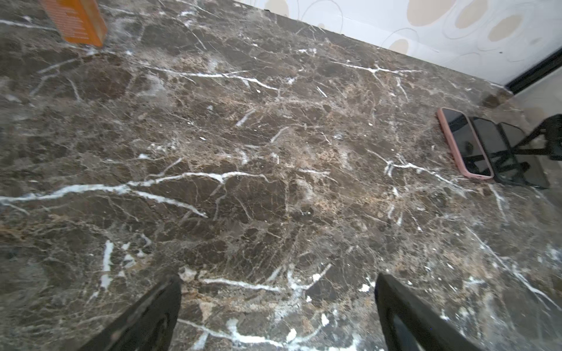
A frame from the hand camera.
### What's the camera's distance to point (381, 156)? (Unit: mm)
about 329 mm

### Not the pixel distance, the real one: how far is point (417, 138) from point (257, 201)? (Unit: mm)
about 332 mm

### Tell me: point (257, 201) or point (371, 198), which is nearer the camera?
point (257, 201)

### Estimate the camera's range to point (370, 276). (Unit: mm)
about 243 mm

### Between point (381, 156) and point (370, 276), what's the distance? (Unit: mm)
about 180 mm

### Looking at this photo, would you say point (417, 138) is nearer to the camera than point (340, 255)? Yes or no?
no

